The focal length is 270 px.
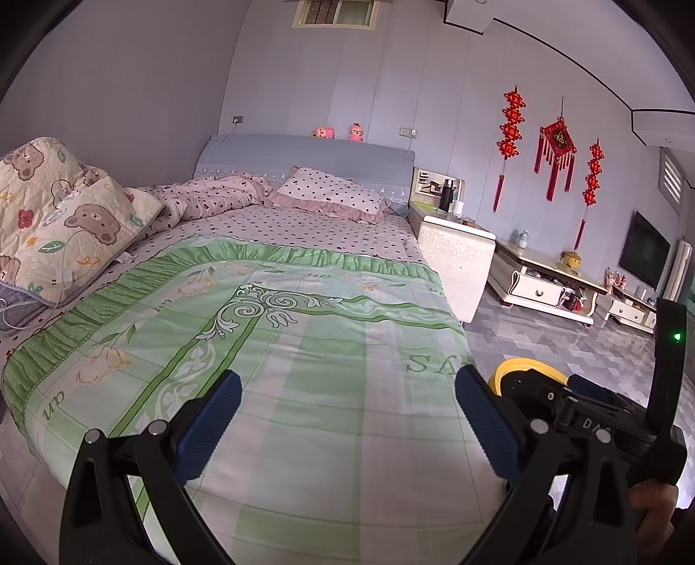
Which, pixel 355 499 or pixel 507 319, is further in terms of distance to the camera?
pixel 507 319

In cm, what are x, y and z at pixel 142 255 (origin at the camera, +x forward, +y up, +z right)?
(71.5, 14.0, -70.8)

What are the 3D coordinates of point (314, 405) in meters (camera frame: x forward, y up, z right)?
(0.359, -0.156, -0.047)

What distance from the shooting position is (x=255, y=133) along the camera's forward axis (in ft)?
7.305

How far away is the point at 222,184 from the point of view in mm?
1610

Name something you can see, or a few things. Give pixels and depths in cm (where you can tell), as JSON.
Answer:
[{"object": "green sheet", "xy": [304, 348], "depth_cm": 47.9}, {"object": "bear-print quilt", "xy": [65, 217]}, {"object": "dotted pillow", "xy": [330, 196], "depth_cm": 173.9}]

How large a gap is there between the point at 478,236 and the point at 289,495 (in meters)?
1.477

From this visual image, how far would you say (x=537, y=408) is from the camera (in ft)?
1.453

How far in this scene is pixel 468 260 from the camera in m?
1.384

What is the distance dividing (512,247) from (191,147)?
10.305ft

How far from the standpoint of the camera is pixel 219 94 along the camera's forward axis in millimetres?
1945

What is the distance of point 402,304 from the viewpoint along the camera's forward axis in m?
0.666

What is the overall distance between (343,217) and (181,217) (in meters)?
1.024

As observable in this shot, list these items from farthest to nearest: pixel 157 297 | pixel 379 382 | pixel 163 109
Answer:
pixel 163 109 → pixel 157 297 → pixel 379 382

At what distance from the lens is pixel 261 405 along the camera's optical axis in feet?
1.117

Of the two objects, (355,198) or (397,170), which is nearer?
(355,198)

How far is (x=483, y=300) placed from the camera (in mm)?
2044

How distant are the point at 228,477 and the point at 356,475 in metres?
0.150
